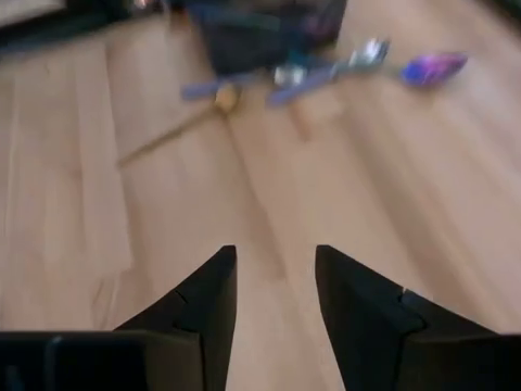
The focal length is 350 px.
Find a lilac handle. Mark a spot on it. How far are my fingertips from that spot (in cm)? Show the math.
Where the fingertips would meet: at (283, 257), depth ≈ 10.9 cm
Lilac handle: at (319, 77), depth ≈ 44.3 cm
Ahead = object depth − fingertip depth = 44.3 − 10.9 = 33.4 cm
Right of the fingertips ≈ 7.8 cm
Down from the fingertips ≈ -16.9 cm
Distance = √(ahead² + right² + down²) = √(33.4² + 7.8² + (-16.9)²) = 38.2 cm
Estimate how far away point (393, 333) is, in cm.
6.3
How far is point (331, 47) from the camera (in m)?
0.477
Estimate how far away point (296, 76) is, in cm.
44.8
